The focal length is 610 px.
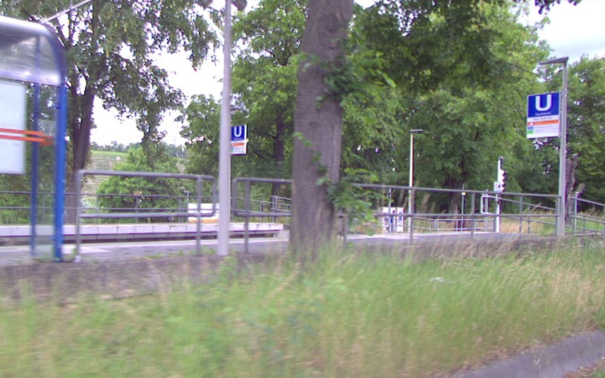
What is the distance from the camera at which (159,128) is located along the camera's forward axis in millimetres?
23785

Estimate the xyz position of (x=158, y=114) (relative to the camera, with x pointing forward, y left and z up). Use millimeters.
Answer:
(23771, 5725, 2839)

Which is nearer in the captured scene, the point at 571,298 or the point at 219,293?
the point at 219,293

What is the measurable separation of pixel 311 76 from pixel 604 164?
5078 cm

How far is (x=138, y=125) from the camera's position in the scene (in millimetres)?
21979

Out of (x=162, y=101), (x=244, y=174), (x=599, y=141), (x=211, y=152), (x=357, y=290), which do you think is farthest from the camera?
(x=599, y=141)

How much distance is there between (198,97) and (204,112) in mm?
1198

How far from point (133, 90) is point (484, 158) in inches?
924

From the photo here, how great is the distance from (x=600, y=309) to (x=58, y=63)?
19.5ft

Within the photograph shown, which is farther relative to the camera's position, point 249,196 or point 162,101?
point 162,101

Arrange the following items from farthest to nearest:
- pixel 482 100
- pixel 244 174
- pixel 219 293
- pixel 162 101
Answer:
pixel 482 100, pixel 162 101, pixel 244 174, pixel 219 293

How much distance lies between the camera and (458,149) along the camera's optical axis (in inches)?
1475

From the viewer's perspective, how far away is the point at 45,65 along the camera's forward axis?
5636 mm

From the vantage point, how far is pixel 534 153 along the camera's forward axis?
2022 inches

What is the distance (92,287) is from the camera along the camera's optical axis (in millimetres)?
5485

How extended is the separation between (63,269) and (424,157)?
35111 millimetres

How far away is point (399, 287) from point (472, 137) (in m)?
33.1

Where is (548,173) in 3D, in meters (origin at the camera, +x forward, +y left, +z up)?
(53.50, -19.30, 1.15)

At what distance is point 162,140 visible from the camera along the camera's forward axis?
2397 centimetres

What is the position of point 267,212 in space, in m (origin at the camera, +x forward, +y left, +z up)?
(7.81, 0.46, -0.28)

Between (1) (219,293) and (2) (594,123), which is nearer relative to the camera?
(1) (219,293)

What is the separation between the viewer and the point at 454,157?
122 ft

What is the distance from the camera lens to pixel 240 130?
72.9 ft
